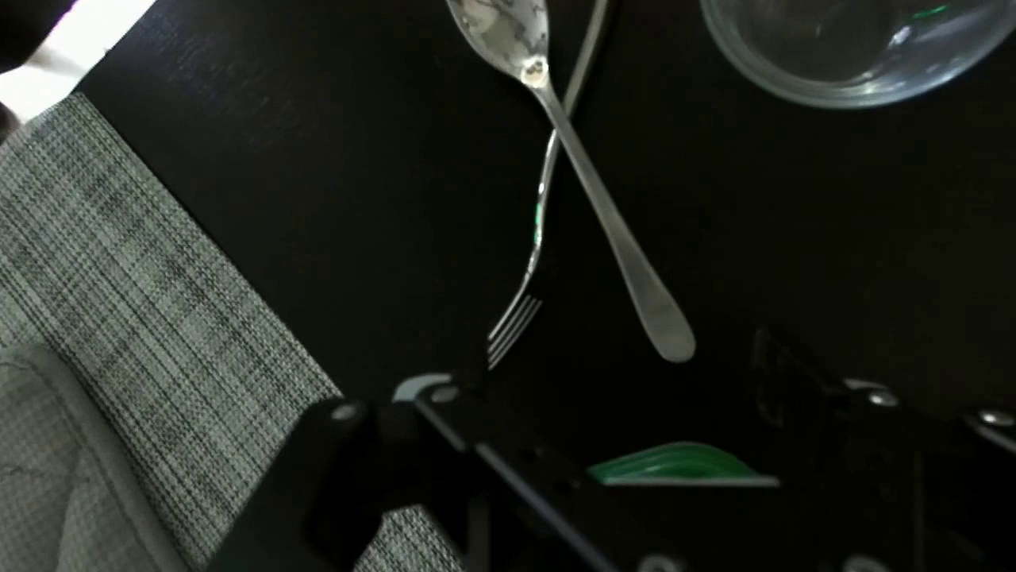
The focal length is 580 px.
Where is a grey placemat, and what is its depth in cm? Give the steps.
Pixel: (125, 292)
Edges: (78, 376), (220, 253)
Apparent span = √((220 − 78)² + (376 − 253)²) = 188 px
Actual span ≈ 8.4 cm
Depth = focal length × actual span / apparent span = 580 × 8.4 / 188 = 25.9 cm
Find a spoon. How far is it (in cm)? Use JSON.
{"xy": [502, 25], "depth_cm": 22.5}
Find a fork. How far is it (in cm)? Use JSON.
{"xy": [527, 300], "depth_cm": 21.7}
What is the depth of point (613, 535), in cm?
7.3
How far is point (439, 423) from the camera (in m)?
0.110
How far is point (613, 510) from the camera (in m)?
0.078
